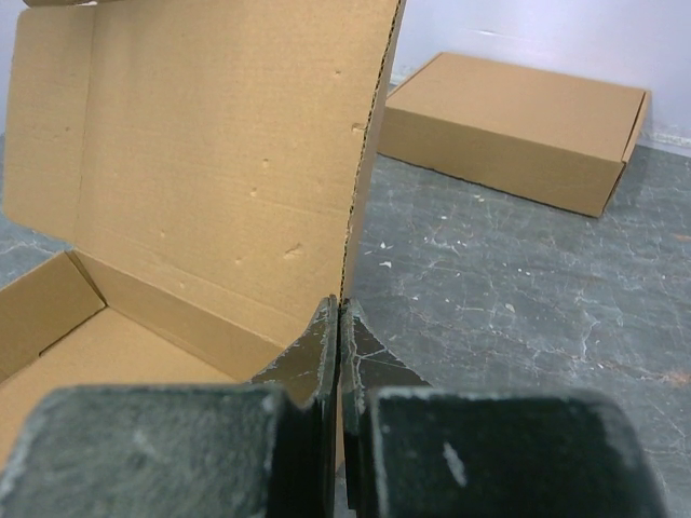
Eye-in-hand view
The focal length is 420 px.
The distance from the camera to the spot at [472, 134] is 17.2 in.
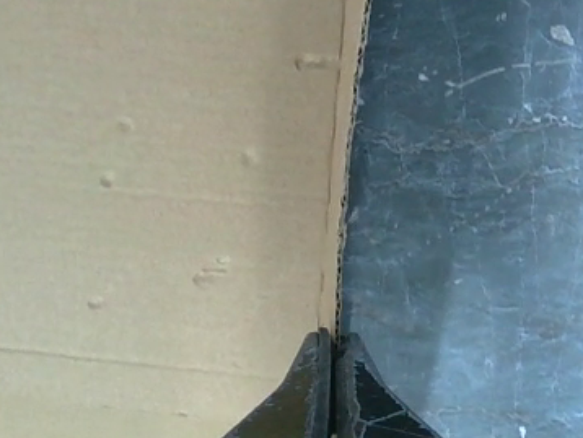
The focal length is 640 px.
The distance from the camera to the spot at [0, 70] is 9.6 in.
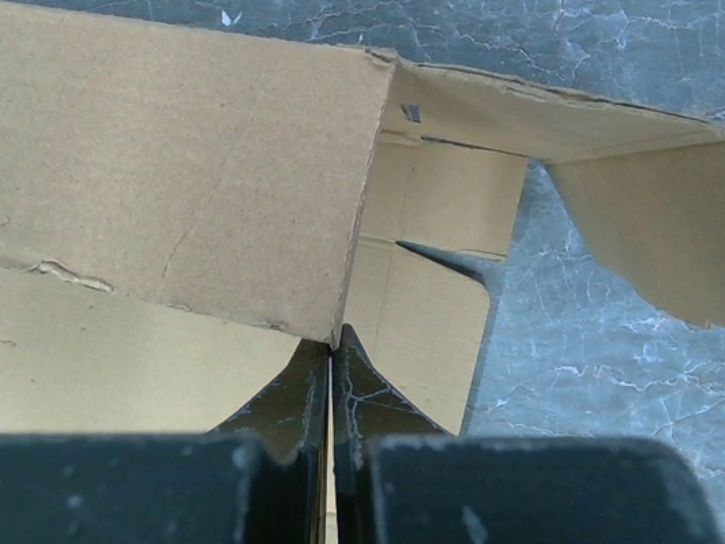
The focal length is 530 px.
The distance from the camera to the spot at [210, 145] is 4.2 in.
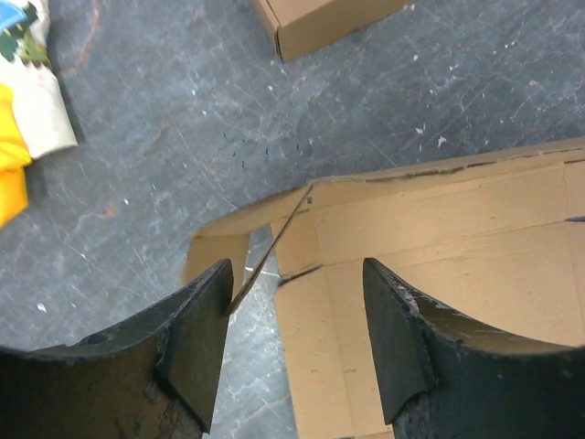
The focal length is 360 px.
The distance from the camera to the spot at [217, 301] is 4.7 in.
